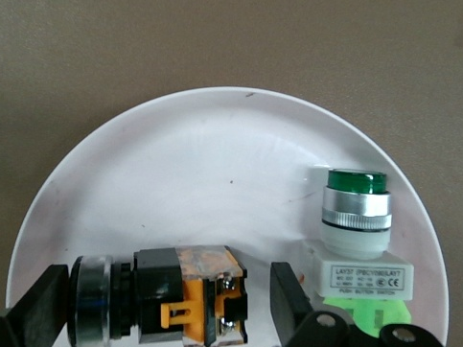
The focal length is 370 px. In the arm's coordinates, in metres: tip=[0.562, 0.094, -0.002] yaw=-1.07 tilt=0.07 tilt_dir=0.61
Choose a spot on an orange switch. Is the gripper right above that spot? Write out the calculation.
Orange switch: pixel (173, 298)
Spot straight below the gripper: (171, 275)
Offset right in the picture ≈ 0.003 m
Offset up in the picture ≈ 0.001 m
Picture right, in the arm's axes = (cos(yaw), sin(yaw)) = (cos(-1.07), sin(-1.07)) = (0.480, -0.877)
Picture up, in the arm's axes = (-sin(yaw), cos(yaw)) = (0.877, 0.480)
Move = offset right × picture right + offset up × picture up = 0.003 × (0.480, -0.877) + 0.001 × (0.877, 0.480) = (0.002, -0.002) m
New position = tip + move = (0.562, 0.094) + (0.002, -0.002) = (0.564, 0.092) m
Length of the move = √(0.002² + (-0.002)²) = 0.003 m
Lined up (within 0.02 m)? 0.003 < 0.02, so yes
